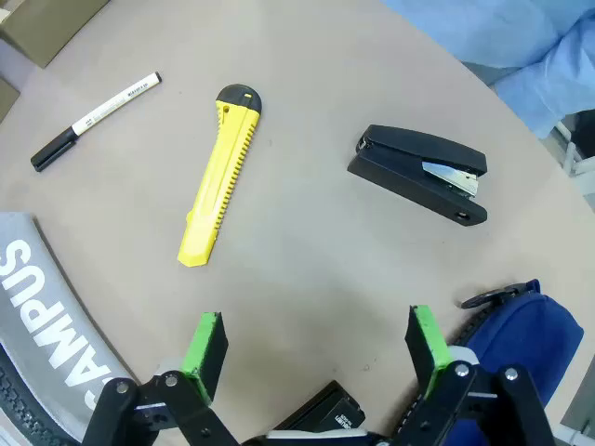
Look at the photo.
distance from the yellow utility knife at (221, 186) to the black-and-white marker at (94, 122) (centimetres)? 13.4
distance from the navy pouch at (521, 345) to pixel (409, 275) (centimetres)? 11.2
distance from pixel (17, 252) to pixel (271, 21) (centimetres)? 31.6
distance from pixel (376, 77) to pixel (534, 215) (centimetres)? 21.2
